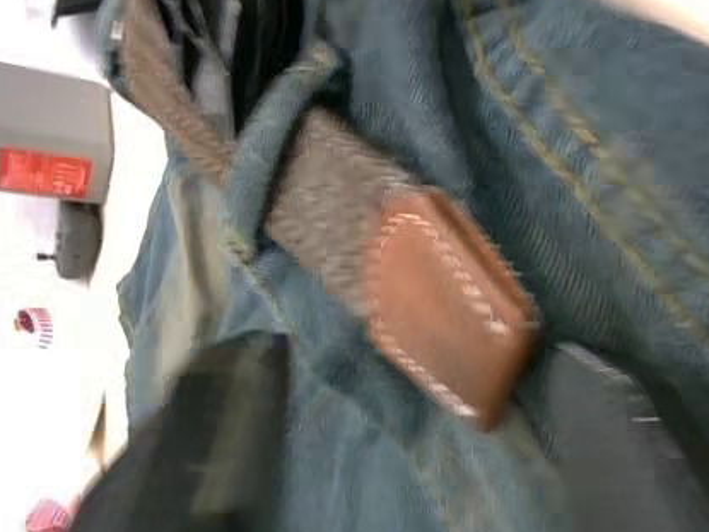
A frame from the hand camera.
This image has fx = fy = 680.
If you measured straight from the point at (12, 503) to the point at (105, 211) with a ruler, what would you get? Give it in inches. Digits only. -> 11.0
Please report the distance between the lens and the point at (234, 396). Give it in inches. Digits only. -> 2.9
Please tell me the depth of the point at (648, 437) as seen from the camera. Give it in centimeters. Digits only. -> 6.6
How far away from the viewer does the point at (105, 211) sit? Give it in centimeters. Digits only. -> 66.4
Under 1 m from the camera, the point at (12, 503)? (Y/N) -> Y
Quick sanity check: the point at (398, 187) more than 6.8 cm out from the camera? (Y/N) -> Y
